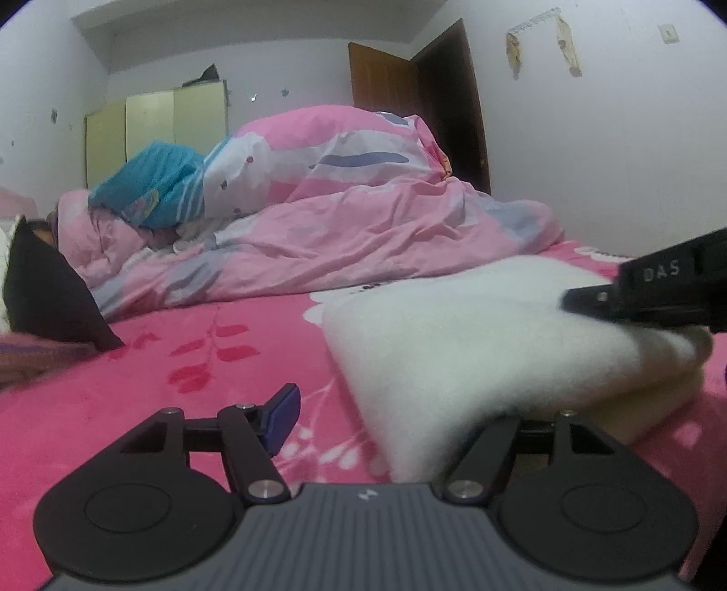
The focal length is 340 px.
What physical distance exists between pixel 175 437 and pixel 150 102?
2361 millimetres

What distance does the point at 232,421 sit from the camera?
0.285ft

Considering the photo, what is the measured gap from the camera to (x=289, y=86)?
6.974 feet

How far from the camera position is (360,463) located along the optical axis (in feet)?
0.52

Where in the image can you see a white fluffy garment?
(477,328)

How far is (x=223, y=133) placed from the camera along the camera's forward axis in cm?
175.0

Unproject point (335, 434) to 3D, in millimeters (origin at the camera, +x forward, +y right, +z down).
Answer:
(184, -19, 69)

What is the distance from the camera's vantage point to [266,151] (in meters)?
0.74

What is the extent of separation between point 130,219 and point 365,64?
216.0 cm

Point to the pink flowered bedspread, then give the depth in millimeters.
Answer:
(182,364), 307 millimeters

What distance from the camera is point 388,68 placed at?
213.0cm

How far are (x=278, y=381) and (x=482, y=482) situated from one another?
0.22m

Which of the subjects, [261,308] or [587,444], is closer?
[587,444]

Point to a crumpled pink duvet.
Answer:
(364, 205)

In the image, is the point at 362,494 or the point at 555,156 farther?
the point at 555,156

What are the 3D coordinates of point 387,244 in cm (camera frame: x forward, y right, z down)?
(57.1, 3.4, -11.7)

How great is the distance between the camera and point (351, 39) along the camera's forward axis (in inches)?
84.94

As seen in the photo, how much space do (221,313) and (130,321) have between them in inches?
7.88

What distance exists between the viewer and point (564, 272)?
232 millimetres

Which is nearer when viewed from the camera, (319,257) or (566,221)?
(319,257)

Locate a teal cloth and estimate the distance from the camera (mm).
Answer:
(150,187), 680 mm
